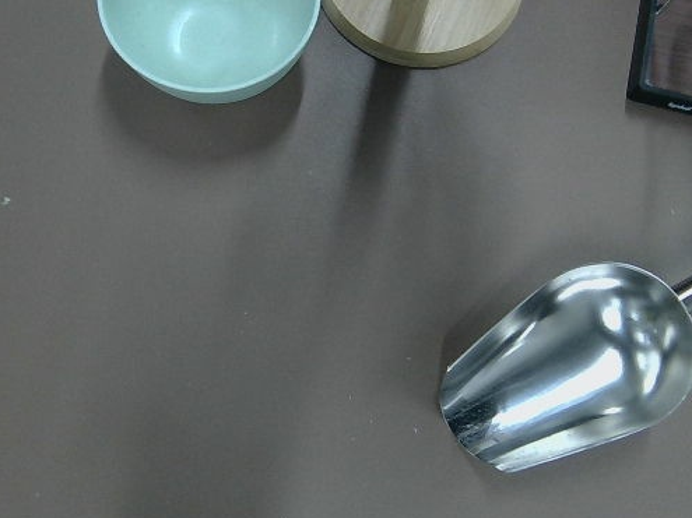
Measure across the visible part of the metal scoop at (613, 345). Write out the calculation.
True span ~ 9.6 cm
Opposite edges: (586, 266), (642, 429)
Span in the image = sqrt((642 - 586)**2 + (429 - 266)**2) = 172 px
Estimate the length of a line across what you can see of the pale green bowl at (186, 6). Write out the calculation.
True span ~ 13.2 cm
Opposite edges: (98, 6), (319, 6)
Span in the image = 319 - 98 = 221 px
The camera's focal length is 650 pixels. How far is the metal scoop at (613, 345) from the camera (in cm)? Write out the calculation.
Depth = focal length * true span / span in the image = 650 * 9.6 / 172 = 36.3 cm
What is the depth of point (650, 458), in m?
0.39
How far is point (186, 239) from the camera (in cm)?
41.3
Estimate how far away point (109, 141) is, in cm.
42.7
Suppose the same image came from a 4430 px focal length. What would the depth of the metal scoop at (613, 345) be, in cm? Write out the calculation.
Depth = focal length * true span / span in the image = 4430 * 9.6 / 172 = 247.3 cm
